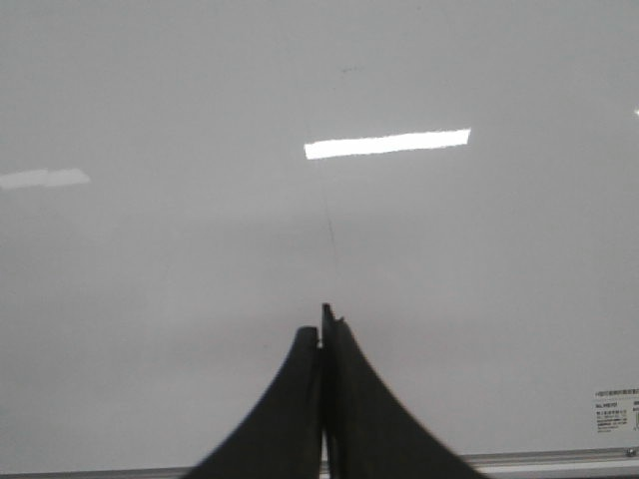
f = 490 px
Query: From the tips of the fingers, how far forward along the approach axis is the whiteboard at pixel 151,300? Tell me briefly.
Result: It's 18 cm.
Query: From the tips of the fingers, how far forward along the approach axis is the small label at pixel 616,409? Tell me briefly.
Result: It's 15 cm.
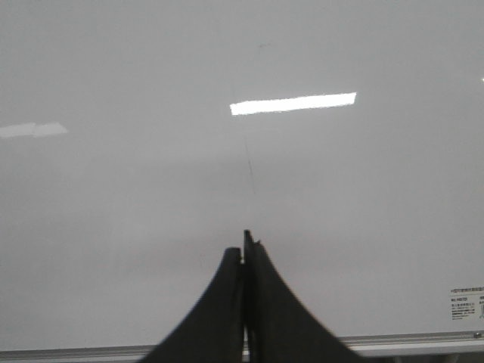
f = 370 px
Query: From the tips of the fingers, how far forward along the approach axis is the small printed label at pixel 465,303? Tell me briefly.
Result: It's 15 cm.
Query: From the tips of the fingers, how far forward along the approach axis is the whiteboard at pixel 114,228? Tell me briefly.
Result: It's 18 cm.
